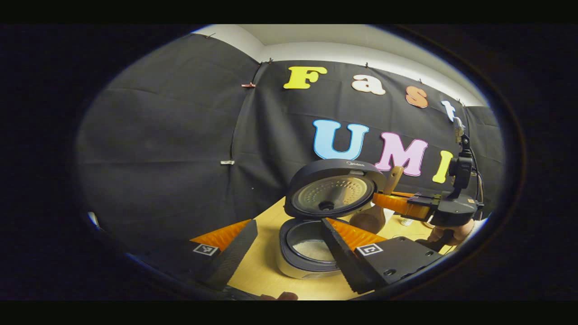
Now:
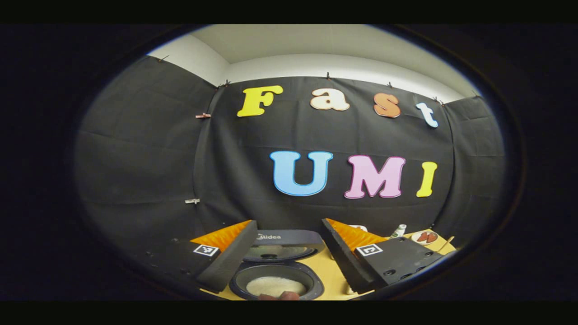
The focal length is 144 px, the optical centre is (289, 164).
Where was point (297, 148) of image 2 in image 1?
[338, 119]
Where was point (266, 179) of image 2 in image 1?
[306, 143]
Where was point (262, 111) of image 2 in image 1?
[308, 85]
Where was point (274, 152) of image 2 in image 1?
[317, 120]
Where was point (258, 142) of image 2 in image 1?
[303, 111]
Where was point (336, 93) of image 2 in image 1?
[374, 80]
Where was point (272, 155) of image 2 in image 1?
[316, 122]
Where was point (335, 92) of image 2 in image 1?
[373, 79]
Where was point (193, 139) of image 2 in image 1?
[236, 104]
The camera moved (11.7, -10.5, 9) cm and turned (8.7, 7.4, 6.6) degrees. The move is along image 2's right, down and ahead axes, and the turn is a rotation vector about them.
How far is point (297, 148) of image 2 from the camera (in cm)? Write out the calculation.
Same point in image 1: (338, 119)
Lens distortion: too large to triangulate
Estimated depth ≈ 77.2 cm
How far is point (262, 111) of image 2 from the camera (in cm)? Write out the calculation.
Same point in image 1: (308, 85)
Lens distortion: too large to triangulate
Estimated depth ≈ 81.2 cm
